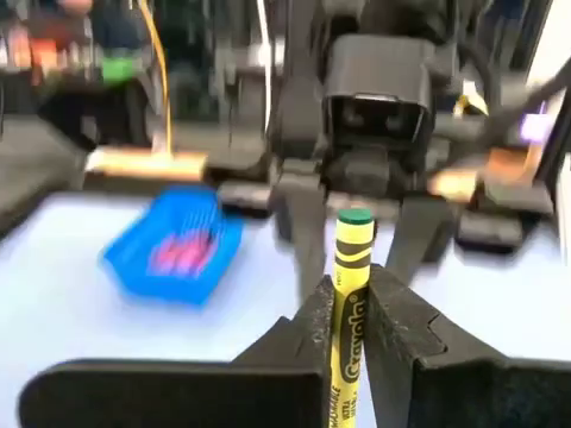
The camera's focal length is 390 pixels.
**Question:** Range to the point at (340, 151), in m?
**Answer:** 0.217 m.

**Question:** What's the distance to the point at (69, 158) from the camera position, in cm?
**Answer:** 279.2 cm.

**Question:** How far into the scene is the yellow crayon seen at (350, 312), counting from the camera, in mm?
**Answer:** 90 mm.

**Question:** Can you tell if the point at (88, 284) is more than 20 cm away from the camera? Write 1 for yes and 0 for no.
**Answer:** 1

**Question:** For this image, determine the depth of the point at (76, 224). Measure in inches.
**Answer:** 21.2 in.

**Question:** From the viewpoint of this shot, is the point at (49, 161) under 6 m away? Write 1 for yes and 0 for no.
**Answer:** 1

